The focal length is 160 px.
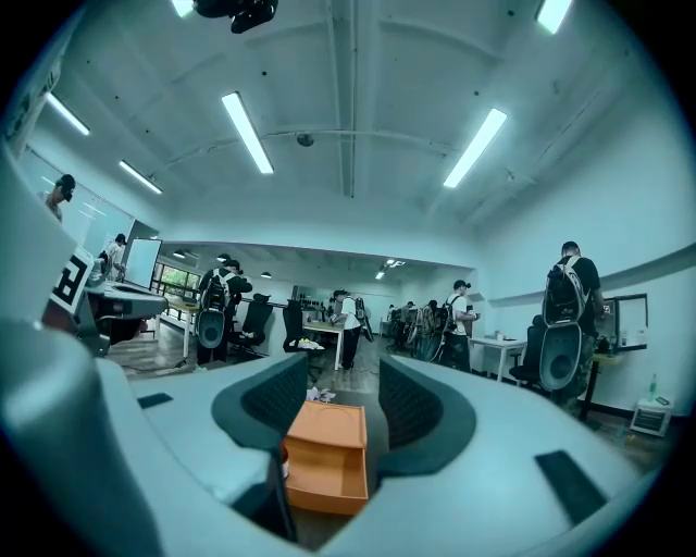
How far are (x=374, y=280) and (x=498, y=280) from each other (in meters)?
3.385

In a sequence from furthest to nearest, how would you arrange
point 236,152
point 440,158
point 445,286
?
1. point 445,286
2. point 236,152
3. point 440,158

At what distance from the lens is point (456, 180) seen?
1734 millimetres

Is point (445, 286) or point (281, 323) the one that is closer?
point (281, 323)

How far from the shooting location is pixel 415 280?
5.003 metres

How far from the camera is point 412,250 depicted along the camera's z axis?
2.946 metres

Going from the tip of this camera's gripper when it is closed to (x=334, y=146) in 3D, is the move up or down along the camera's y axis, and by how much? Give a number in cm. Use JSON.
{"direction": "up", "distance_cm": 209.7}

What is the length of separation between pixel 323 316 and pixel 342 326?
1341 mm

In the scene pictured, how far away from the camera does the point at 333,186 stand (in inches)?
124.30

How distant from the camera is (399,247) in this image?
9.723 ft

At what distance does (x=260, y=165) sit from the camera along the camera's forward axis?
1854mm

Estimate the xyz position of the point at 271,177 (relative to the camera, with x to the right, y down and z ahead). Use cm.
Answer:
(-158.6, -206.8, 299.9)

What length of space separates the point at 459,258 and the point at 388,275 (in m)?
2.452

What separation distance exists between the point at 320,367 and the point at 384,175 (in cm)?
361.2

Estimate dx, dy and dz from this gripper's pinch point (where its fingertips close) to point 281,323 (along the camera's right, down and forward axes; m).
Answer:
(-1.100, 0.761, 2.512)

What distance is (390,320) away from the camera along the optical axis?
4.876 meters

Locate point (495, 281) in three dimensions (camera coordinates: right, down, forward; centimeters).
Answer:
(276.4, 10.3, 243.7)

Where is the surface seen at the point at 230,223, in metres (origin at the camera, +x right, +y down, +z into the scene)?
(-2.626, -1.177, 3.168)

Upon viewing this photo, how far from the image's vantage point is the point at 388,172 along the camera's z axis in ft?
8.337

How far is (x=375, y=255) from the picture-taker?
9.684 feet

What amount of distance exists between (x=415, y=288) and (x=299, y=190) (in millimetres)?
4274

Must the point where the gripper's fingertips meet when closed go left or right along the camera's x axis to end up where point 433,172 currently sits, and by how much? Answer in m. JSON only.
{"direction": "right", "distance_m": 1.474}

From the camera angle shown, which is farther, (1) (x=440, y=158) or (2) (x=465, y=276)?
(2) (x=465, y=276)

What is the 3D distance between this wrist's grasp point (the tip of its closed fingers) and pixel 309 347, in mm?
2435

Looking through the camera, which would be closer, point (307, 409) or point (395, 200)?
point (307, 409)

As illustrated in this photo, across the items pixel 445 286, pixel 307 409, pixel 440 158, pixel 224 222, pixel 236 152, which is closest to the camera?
pixel 307 409

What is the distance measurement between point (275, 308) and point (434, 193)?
3517 millimetres
